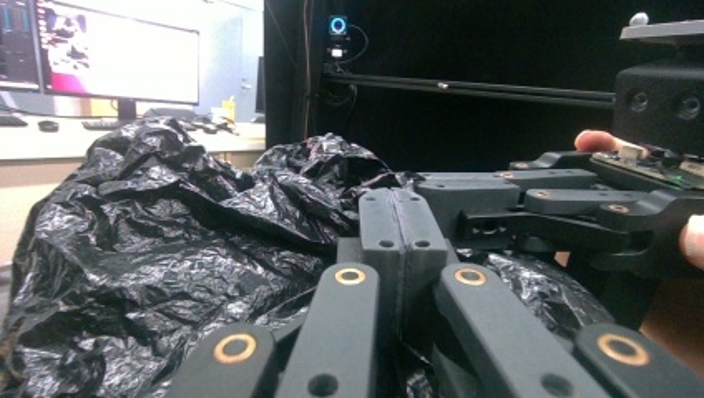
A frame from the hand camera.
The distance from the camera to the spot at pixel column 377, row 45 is 138 centimetres.
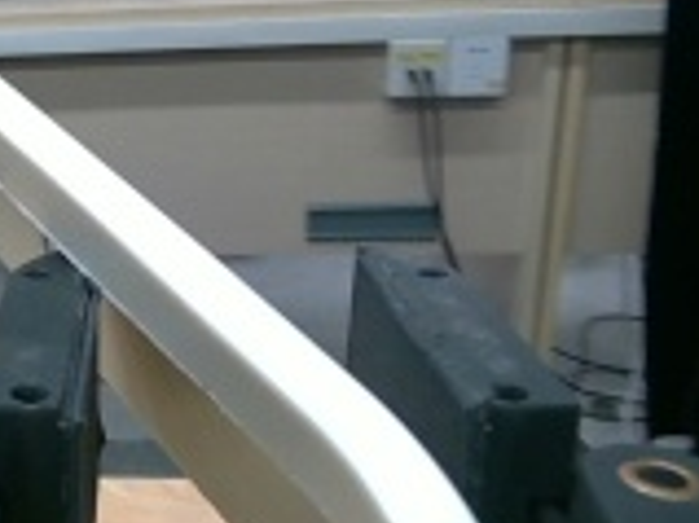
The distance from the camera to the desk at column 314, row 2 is 148 centimetres.
